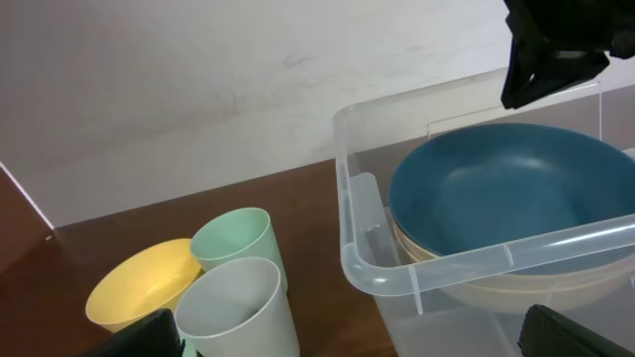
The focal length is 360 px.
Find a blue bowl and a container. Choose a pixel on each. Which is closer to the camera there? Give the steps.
Blue bowl: at (497, 184), depth ≈ 37.1 cm
Container: at (455, 336), depth ≈ 20.3 cm
Compare the depths: 20.3 < 37.1
Answer: container
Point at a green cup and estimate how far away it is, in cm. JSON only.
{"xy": [236, 237], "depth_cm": 36.2}
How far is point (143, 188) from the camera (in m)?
0.630
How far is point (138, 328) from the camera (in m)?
0.079
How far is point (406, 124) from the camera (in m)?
0.390
